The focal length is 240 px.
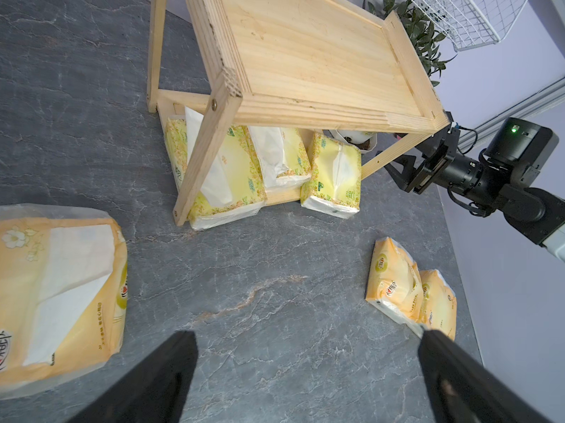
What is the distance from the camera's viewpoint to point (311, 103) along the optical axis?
0.199 metres

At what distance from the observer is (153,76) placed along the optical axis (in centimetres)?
30.5

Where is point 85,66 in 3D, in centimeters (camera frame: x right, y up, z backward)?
(-25.9, 17.9, -33.6)

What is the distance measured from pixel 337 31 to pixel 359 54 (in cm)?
3.5

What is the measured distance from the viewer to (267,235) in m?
0.380

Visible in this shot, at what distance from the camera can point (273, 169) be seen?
333 millimetres

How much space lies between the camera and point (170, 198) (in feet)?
1.086

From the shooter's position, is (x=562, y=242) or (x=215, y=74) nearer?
(x=215, y=74)

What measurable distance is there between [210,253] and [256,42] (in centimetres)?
24.1

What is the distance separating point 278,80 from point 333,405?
0.398 meters

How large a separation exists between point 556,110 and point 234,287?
2.954 feet

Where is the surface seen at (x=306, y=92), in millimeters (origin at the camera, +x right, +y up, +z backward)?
(21, 96, -202)

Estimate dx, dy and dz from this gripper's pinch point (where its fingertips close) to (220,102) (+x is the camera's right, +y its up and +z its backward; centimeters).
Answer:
(-4.6, 11.3, -5.5)

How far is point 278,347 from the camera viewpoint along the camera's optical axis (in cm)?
33.2

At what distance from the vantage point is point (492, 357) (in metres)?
0.576

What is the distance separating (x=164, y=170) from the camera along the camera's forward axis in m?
0.340

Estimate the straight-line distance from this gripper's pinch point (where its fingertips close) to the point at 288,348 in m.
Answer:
0.276

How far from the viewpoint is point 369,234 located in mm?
495

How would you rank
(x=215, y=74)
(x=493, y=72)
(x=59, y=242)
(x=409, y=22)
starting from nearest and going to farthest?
(x=215, y=74) < (x=59, y=242) < (x=409, y=22) < (x=493, y=72)

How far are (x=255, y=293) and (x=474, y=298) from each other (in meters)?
0.667

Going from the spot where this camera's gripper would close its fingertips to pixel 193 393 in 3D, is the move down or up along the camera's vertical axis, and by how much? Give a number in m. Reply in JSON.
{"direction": "down", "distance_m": 0.139}

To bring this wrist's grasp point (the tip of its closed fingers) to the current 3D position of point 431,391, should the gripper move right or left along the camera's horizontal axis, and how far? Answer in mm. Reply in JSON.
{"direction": "right", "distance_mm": 46}

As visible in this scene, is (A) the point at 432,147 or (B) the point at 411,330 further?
(B) the point at 411,330

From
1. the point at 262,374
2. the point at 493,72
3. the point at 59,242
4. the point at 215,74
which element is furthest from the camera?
the point at 493,72

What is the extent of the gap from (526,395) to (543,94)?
2.350 feet

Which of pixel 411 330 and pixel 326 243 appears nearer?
pixel 326 243

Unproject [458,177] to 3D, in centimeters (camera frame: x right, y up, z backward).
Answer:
(27.2, 4.9, -34.5)
